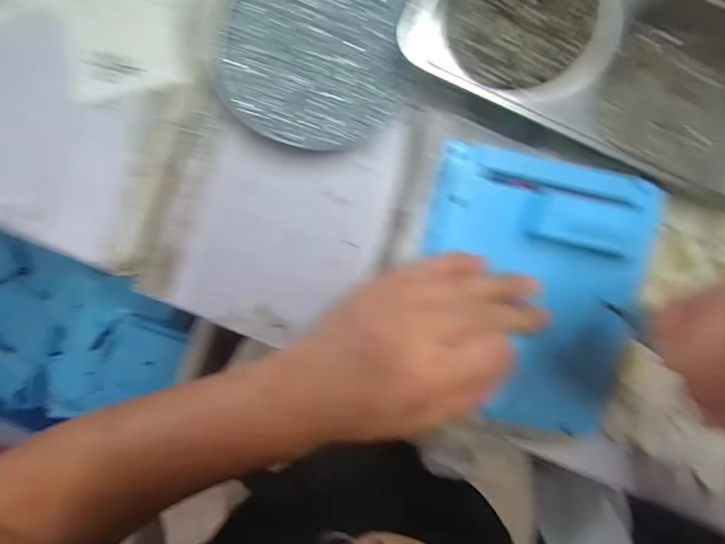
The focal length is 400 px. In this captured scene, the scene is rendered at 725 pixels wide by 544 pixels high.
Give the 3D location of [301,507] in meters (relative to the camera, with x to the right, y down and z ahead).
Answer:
(-0.062, 0.228, 0.409)

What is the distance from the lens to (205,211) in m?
0.288

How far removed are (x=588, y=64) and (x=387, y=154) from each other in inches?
5.18

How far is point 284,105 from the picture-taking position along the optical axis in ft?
0.886

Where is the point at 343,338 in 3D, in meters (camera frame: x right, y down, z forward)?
(-0.011, 0.035, 0.222)

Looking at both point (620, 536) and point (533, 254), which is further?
point (620, 536)

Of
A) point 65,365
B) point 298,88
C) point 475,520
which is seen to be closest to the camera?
point 298,88

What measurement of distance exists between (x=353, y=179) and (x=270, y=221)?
0.227 feet

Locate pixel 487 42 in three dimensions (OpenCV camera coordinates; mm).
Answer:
(74, -139, 243)

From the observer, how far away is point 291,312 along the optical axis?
0.300 metres

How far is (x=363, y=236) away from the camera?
11.62 inches

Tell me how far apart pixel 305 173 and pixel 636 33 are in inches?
8.97

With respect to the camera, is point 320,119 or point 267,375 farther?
point 320,119

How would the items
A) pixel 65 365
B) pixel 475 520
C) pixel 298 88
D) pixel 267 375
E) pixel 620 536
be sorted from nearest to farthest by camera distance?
pixel 267 375 < pixel 298 88 < pixel 475 520 < pixel 620 536 < pixel 65 365

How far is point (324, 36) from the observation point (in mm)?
265

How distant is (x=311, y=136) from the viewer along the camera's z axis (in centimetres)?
27.6

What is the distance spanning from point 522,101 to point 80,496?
35.6 cm

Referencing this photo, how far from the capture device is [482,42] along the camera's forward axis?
24.3cm

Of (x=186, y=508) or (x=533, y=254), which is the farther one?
(x=186, y=508)

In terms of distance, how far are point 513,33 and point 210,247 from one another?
244mm

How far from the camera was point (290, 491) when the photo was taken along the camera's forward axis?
0.409 meters

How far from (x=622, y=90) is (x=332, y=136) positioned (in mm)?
198

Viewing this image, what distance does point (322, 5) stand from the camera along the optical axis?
0.260 m
